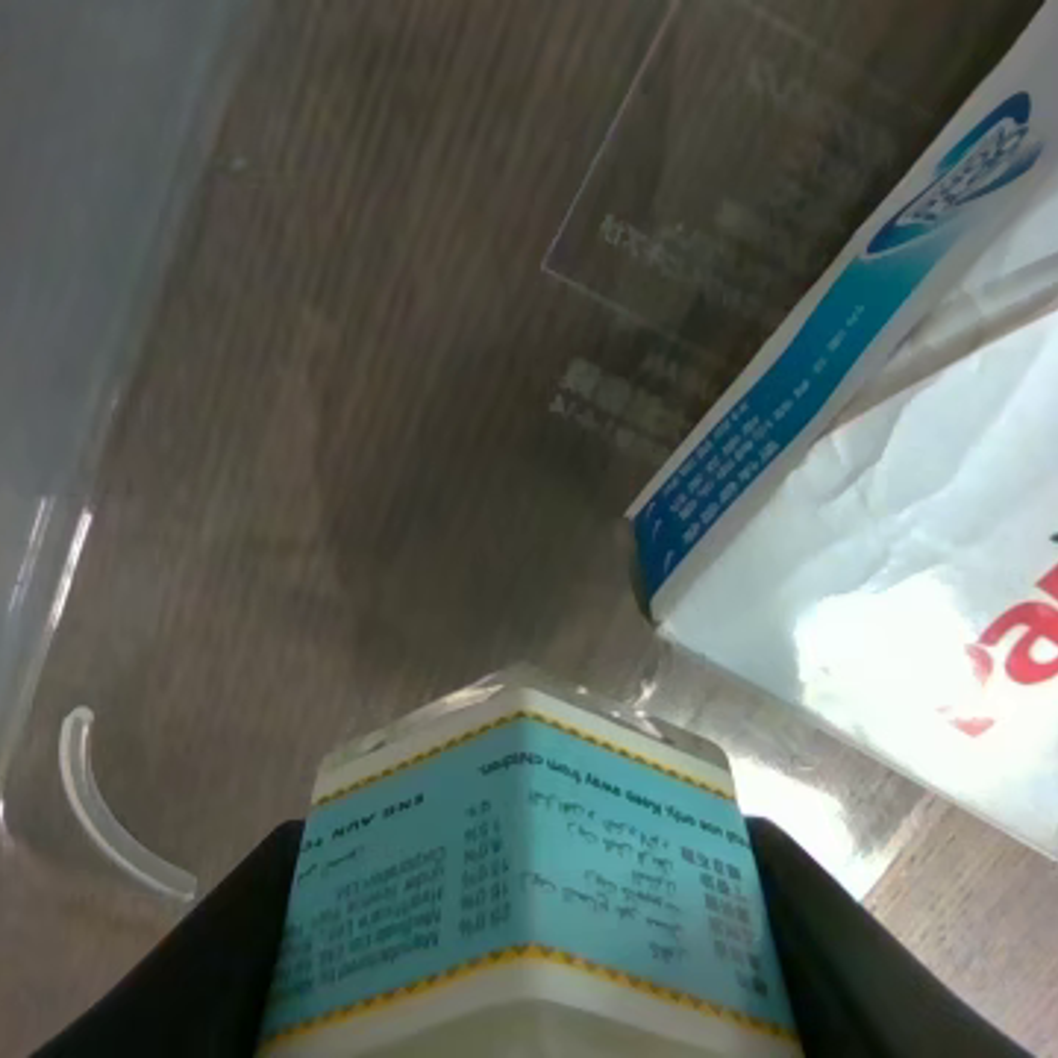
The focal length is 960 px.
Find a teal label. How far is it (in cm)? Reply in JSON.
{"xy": [530, 847], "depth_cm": 7.0}
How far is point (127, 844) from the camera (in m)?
0.124
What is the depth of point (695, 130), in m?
0.089
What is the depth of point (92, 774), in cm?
11.9
